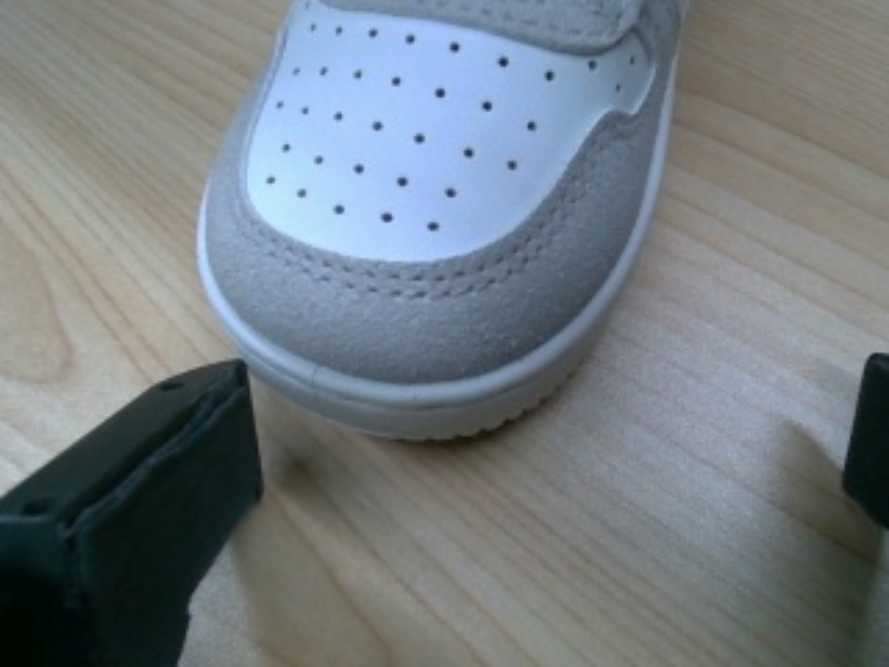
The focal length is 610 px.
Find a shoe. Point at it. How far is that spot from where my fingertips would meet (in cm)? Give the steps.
Where the fingertips would meet: at (546, 379), depth ≈ 11.2 cm
Shoe: at (429, 201), depth ≈ 8.3 cm
Ahead = object depth - fingertip depth = 8.3 - 11.2 = -2.9 cm
Right of the fingertips ≈ -1.8 cm
Down from the fingertips ≈ -2.7 cm
Straight-line distance = √(ahead² + right² + down²) = √((-2.9)² + (-1.8)² + (-2.7)²) = 4.4 cm
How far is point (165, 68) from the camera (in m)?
0.146
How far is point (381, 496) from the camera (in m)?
0.102
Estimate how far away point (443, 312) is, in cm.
8.2
